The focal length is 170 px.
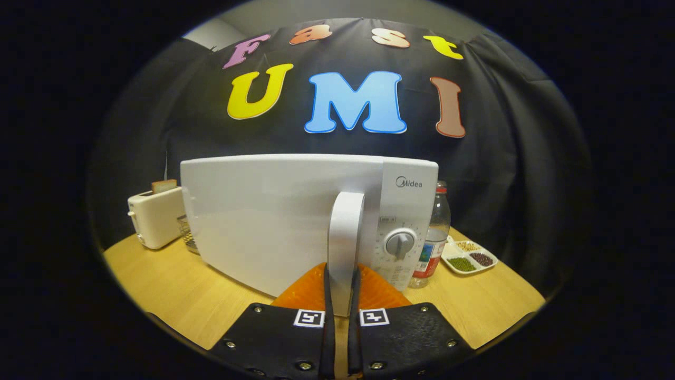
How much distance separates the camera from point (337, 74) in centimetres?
47.1

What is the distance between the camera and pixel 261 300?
0.203 m

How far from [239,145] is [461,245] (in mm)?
834

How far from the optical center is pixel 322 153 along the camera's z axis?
543mm

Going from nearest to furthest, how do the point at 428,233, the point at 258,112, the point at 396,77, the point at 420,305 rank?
1. the point at 420,305
2. the point at 428,233
3. the point at 396,77
4. the point at 258,112

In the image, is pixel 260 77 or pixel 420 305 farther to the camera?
pixel 260 77

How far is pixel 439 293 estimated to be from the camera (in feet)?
0.758

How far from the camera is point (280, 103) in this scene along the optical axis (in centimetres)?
51.2

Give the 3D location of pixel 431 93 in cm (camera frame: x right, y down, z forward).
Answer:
(32.0, -42.6, 45.4)

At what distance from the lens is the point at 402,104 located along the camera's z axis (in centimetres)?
47.6

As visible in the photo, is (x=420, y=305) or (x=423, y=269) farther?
(x=423, y=269)

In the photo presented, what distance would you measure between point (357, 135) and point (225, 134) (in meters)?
0.532

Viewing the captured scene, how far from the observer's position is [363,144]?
523 mm

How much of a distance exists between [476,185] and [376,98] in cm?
52.3

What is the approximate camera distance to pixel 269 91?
19.73 inches

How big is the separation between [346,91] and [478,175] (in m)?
0.602

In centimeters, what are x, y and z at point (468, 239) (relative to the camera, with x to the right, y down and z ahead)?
(39.5, 15.2, 42.1)

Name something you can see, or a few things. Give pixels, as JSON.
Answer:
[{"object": "round grey dial", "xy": [400, 243]}, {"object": "cream toaster", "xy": [154, 216]}, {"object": "clear bottle", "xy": [435, 232]}, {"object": "wire basket", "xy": [187, 235]}, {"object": "white microwave", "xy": [274, 210]}, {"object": "wooden table", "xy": [169, 290]}]
